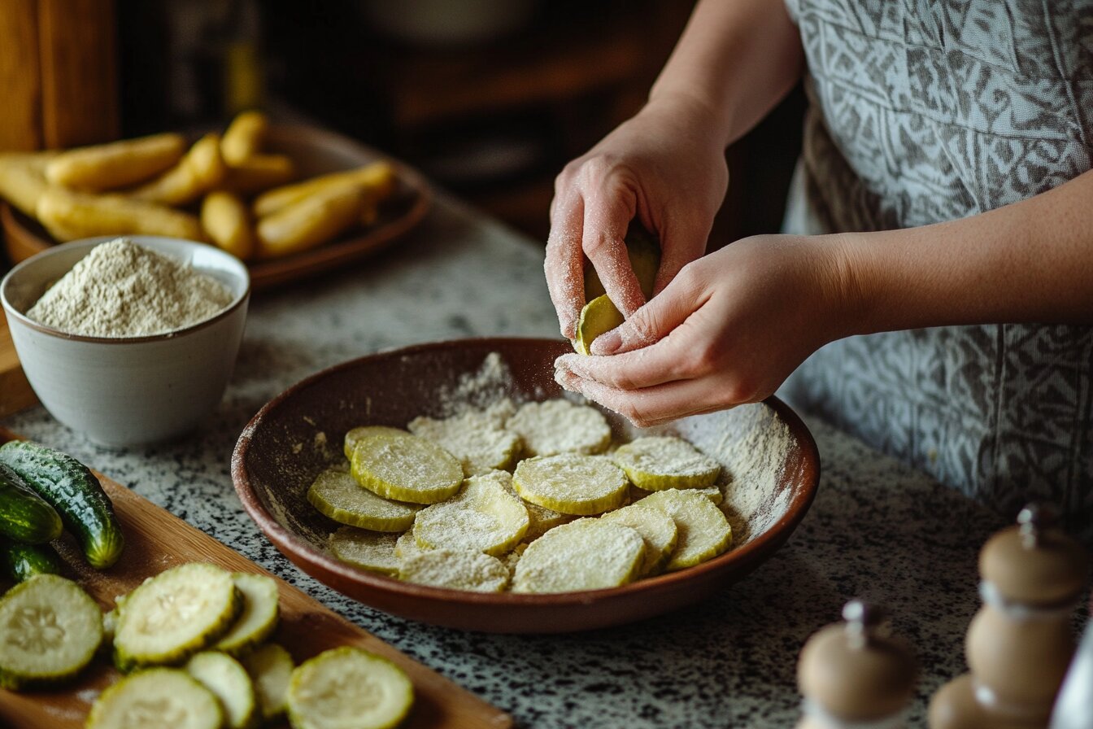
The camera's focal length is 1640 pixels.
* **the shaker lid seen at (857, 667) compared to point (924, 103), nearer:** The shaker lid seen at (857, 667).
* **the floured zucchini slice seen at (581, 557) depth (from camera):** 82.5 centimeters.
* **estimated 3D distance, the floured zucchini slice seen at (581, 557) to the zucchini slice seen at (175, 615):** 20.0 centimeters.
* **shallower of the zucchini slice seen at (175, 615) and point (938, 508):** The zucchini slice seen at (175, 615).
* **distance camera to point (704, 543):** 83.4 centimeters.
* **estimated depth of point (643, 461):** 93.2 centimeters.
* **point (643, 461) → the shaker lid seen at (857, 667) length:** 33.0 centimeters.
